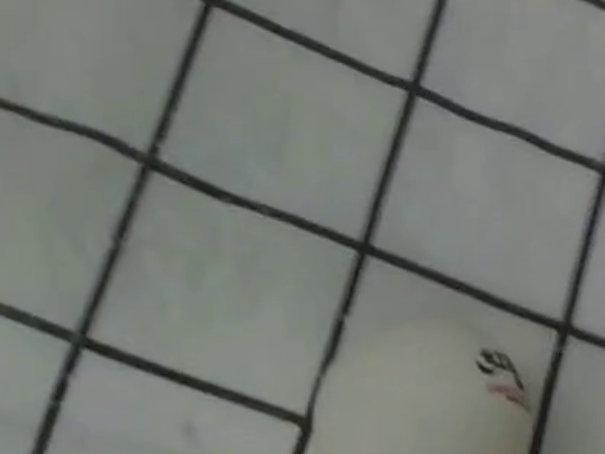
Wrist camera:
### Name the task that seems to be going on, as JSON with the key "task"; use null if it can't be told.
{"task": null}

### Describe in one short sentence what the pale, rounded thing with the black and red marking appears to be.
It appears to be a whitish ball with a small printed logo, though only part of it is in view.

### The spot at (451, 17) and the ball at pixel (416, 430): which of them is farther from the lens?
The farther one is the spot at (451, 17).

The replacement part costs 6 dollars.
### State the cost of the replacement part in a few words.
6 dollars

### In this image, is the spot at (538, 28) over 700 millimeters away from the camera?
no

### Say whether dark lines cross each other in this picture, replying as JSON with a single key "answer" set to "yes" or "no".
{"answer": "yes"}

